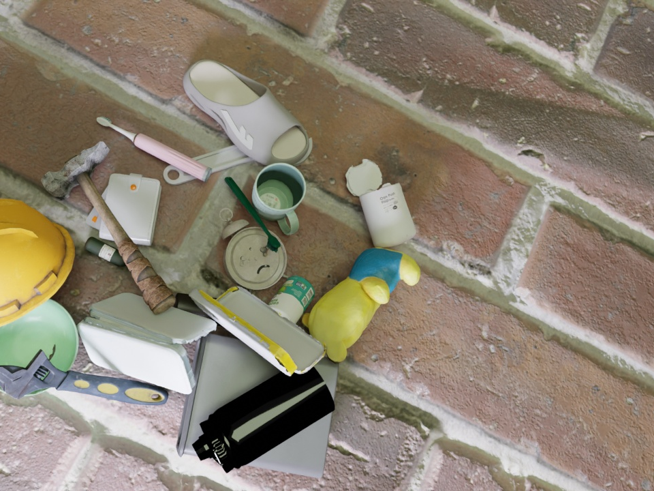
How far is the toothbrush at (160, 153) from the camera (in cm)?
108.2
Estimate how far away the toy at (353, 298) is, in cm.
101.4
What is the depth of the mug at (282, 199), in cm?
105.4
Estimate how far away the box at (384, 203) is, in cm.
109.5
